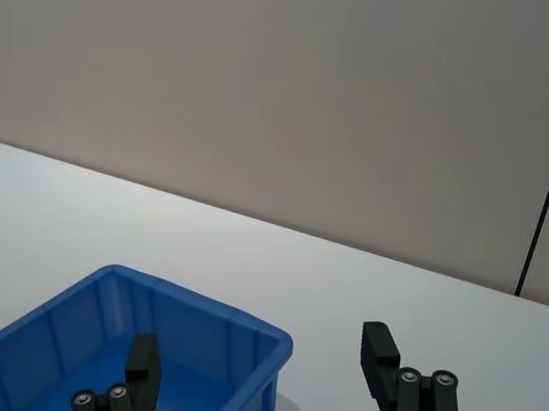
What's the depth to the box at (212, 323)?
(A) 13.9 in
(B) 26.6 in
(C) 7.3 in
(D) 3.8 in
(A) 13.9 in
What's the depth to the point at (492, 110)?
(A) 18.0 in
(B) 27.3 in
(A) 18.0 in
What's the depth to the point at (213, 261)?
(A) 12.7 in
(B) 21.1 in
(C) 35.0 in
(B) 21.1 in
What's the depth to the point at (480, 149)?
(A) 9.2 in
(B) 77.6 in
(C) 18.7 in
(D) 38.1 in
(C) 18.7 in
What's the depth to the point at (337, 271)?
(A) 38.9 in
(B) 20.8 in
(B) 20.8 in
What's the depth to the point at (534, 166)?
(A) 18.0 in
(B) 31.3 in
(A) 18.0 in
